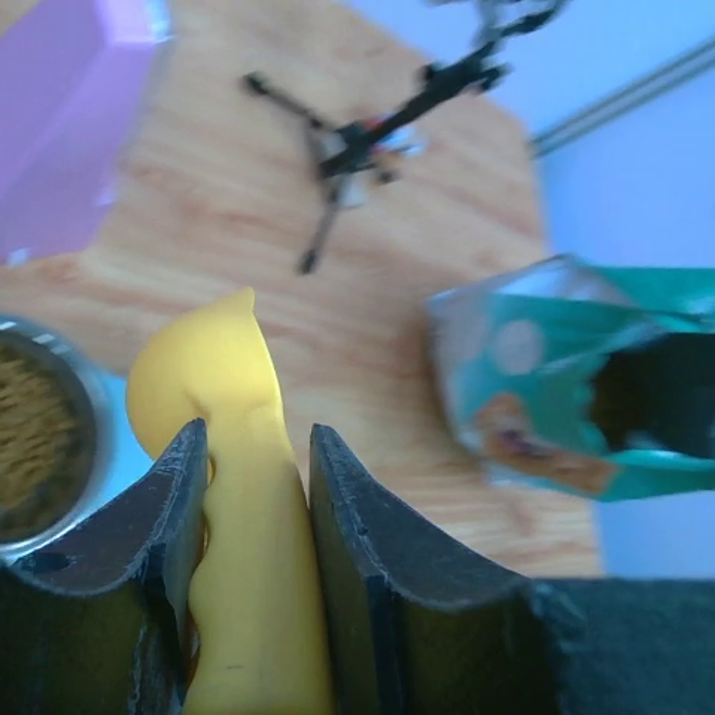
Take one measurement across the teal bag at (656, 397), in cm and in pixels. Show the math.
Physical size ~ 14.6 cm
Edges: (656, 268), (656, 495)
Apparent size = 495 - 268 = 227 px
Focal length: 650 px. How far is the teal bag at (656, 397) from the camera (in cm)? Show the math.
Depth = focal length * physical size / apparent size = 650 * 14.6 / 227 = 41.8 cm
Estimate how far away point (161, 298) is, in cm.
49.6
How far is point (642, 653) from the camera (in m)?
0.032
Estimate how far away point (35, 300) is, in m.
0.434
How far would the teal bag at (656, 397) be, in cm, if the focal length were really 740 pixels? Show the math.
Depth = focal length * physical size / apparent size = 740 * 14.6 / 227 = 47.6 cm
